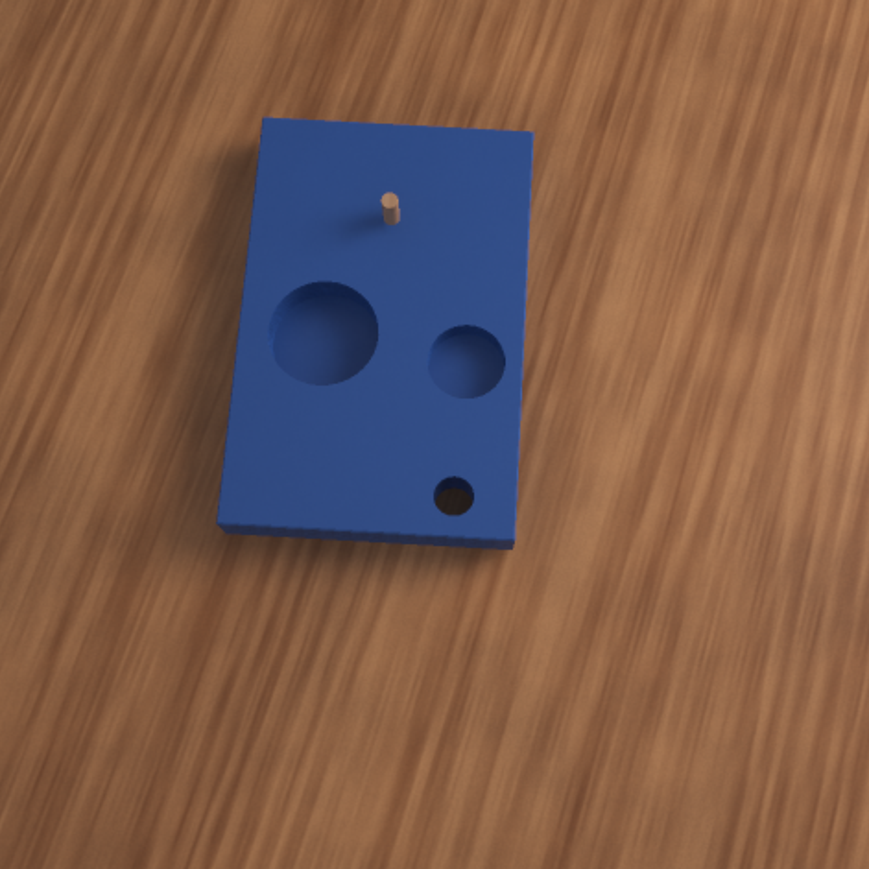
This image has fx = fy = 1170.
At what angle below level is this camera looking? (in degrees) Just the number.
74
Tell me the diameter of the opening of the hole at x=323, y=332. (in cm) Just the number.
3.5
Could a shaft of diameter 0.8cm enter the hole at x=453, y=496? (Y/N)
Y
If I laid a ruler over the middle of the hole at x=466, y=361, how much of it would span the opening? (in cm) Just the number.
2.5
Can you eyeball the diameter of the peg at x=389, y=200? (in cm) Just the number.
0.5
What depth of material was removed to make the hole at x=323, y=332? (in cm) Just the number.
1.2
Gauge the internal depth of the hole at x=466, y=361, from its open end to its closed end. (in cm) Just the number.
0.8
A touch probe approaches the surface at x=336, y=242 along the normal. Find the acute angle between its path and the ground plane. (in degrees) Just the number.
90
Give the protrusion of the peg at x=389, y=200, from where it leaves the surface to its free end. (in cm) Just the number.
1.2
